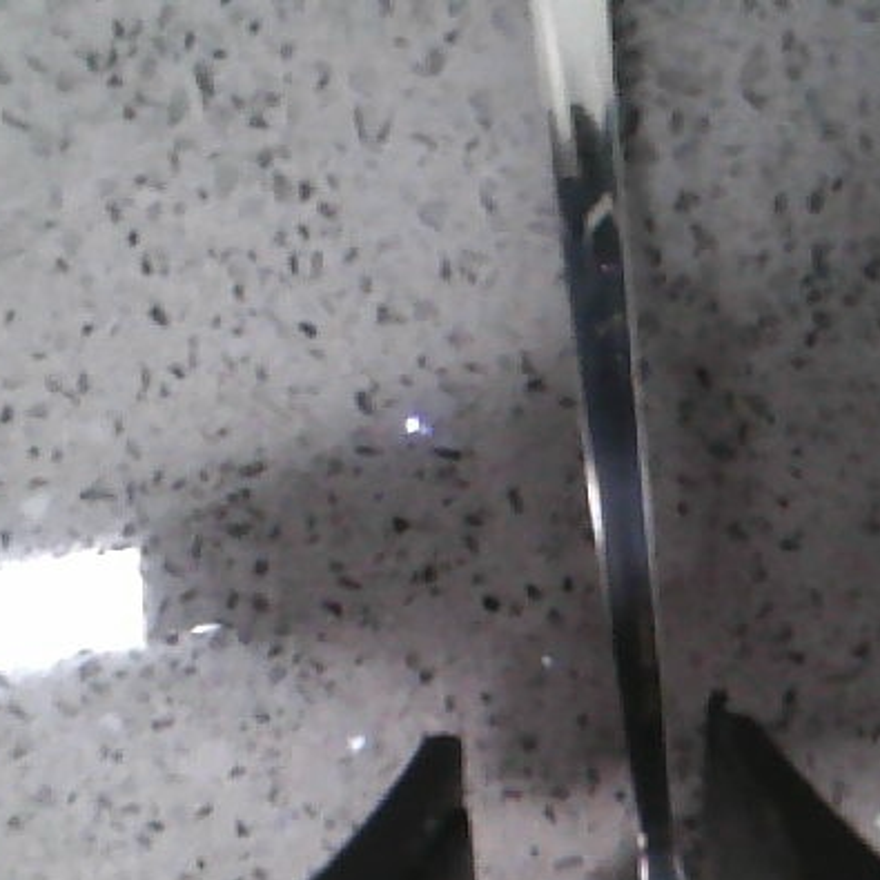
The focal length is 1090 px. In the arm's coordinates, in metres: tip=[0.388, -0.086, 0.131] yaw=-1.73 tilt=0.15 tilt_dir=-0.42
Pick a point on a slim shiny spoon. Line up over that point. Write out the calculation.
Slim shiny spoon: pixel (620, 560)
Where the gripper would land: (588, 721)
Gap right in the picture ≈ 0.004 m
Gap up in the picture ≈ 0.021 m
Picture right, in the arm's axes = (cos(yaw), sin(yaw)) = (cos(-1.73), sin(-1.73)) = (-0.159, -0.987)
Picture up, in the arm's axes = (-sin(yaw), cos(yaw)) = (0.987, -0.159)
Move = gap right × picture right + gap up × picture up = 0.004 × (-0.159, -0.987) + 0.021 × (0.987, -0.159) = (0.020, -0.007) m
Target = tip + move = (0.388, -0.086) + (0.020, -0.007) = (0.408, -0.093) m
Length of the move = √(0.020² + (-0.007)²) = 0.021 m
Lined up before the move (within 0.02 m)? 0.021 ≥ 0.02, so no
